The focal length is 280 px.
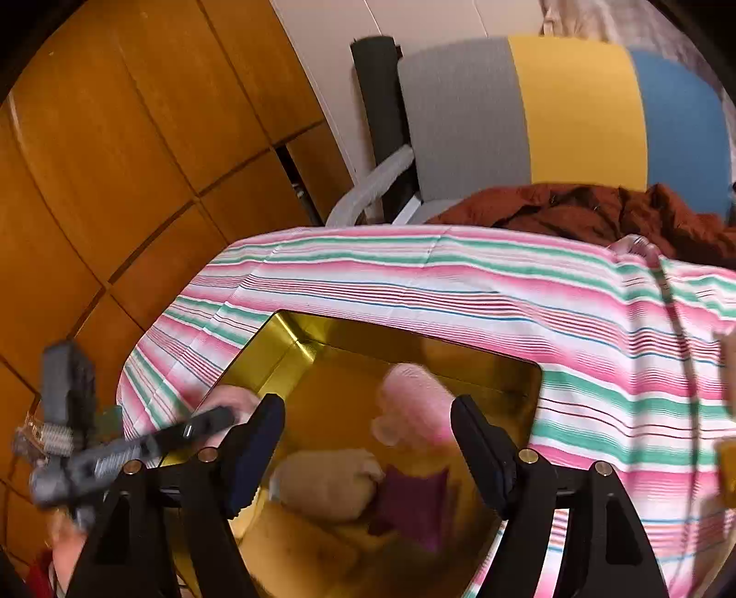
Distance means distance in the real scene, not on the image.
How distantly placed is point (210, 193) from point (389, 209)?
66.3 cm

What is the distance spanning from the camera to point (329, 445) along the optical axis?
22.5 cm

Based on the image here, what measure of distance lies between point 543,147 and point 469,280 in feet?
2.03

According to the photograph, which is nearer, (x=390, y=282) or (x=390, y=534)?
(x=390, y=534)

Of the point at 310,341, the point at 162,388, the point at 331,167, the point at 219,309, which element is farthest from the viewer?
the point at 331,167

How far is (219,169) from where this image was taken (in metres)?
0.73

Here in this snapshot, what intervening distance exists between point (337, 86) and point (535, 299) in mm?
1245

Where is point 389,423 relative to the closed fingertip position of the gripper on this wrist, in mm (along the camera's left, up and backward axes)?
(-16, -41, -76)

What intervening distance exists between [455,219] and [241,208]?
695mm

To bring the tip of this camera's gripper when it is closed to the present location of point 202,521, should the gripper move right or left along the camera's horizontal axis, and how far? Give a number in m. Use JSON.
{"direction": "left", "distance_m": 0.040}

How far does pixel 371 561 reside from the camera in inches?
5.75

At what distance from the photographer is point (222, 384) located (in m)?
0.26

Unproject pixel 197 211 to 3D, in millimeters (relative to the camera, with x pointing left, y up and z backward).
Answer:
(518, 338, -705)

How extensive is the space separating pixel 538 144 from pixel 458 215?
1.199 feet

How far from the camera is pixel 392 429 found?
0.20 metres

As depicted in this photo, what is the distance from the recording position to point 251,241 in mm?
626

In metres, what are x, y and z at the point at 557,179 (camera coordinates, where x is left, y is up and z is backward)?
(-0.532, 0.397, -0.582)

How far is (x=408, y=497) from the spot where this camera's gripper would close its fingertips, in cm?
7.6

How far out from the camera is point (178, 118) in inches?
21.41

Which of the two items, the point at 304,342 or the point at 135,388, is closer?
the point at 304,342

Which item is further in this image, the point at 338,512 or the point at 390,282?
the point at 390,282

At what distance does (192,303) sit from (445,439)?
1.875ft

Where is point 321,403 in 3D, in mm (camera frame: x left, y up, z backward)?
(43, -77, -258)

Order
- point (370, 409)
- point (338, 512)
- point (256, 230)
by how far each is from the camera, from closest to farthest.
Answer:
point (338, 512)
point (370, 409)
point (256, 230)

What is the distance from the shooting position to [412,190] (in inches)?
36.53

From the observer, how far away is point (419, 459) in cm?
19.1

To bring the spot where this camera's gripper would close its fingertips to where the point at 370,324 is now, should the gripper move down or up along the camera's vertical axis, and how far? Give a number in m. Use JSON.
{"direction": "up", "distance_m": 0.034}
